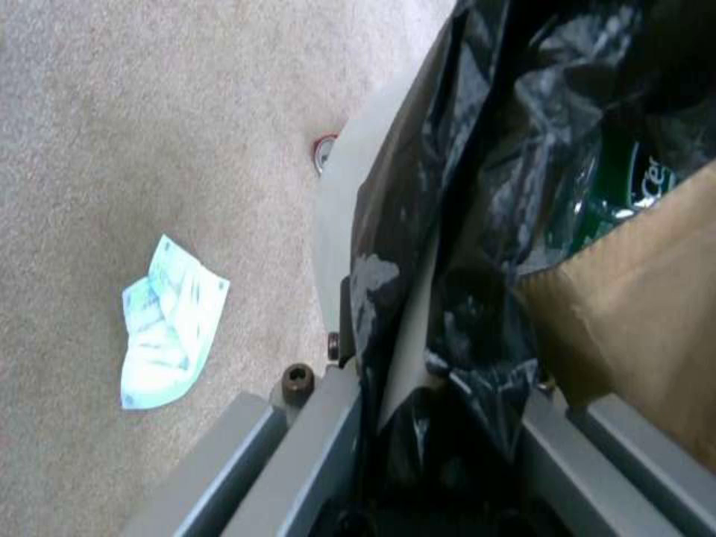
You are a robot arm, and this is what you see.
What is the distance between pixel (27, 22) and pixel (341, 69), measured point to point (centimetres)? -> 45.3
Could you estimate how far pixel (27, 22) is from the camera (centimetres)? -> 30.2
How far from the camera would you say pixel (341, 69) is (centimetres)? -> 66.3
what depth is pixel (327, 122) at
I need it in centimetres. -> 62.1
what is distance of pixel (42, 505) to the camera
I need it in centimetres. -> 30.0
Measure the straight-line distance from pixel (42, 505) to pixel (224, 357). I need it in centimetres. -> 18.4
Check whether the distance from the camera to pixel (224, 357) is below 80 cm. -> Yes.
